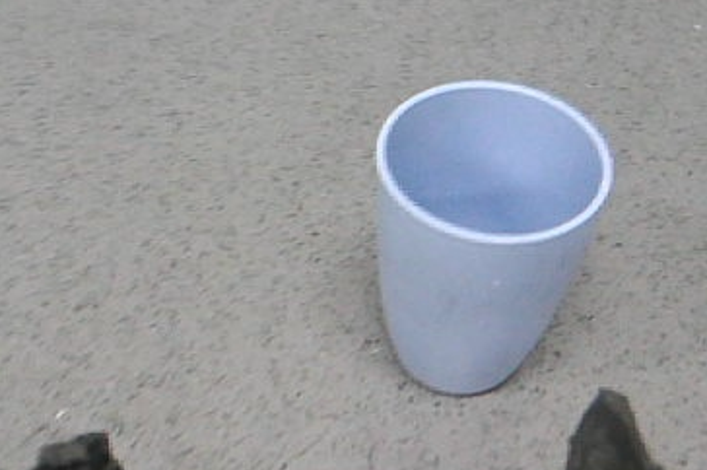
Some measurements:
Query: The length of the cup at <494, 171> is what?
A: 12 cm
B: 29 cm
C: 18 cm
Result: A
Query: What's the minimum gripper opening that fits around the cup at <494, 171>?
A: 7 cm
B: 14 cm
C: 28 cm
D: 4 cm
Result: A
